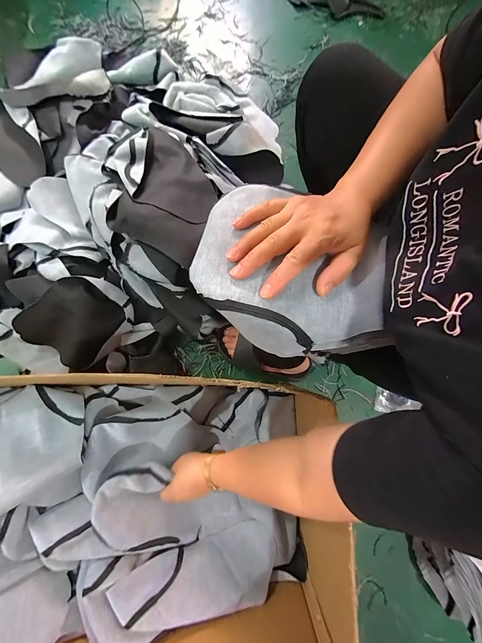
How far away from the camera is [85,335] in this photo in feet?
1.98

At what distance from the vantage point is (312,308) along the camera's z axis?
0.897 feet

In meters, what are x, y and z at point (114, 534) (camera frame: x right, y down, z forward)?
(-0.207, 0.349, 0.434)

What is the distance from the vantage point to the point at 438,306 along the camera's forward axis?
23.0 centimetres

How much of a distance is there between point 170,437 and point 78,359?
11.17 inches

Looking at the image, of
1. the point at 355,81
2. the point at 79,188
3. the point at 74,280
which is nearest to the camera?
the point at 355,81

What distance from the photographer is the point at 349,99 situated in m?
0.41

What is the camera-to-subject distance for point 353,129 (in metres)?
0.44

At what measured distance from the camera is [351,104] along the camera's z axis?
1.344 feet

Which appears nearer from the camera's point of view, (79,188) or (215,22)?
(79,188)

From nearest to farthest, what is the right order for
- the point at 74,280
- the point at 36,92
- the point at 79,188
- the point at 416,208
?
the point at 416,208 < the point at 74,280 < the point at 79,188 < the point at 36,92

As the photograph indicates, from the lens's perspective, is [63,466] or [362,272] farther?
[63,466]

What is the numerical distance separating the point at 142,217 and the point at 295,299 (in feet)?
1.25

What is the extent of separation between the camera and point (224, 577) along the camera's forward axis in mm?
501

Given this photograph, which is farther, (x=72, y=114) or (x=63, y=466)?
(x=72, y=114)

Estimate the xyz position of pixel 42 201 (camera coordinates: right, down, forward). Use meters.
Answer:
(-0.483, -0.291, 0.642)

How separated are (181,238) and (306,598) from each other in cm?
72.0

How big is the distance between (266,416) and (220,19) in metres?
1.37

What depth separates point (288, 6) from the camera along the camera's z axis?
3.160 ft

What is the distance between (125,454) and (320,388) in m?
0.50

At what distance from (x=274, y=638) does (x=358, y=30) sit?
1.72 metres

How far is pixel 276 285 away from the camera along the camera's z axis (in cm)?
25.7

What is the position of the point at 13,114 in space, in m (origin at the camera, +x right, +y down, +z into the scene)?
(-0.625, -0.568, 0.725)
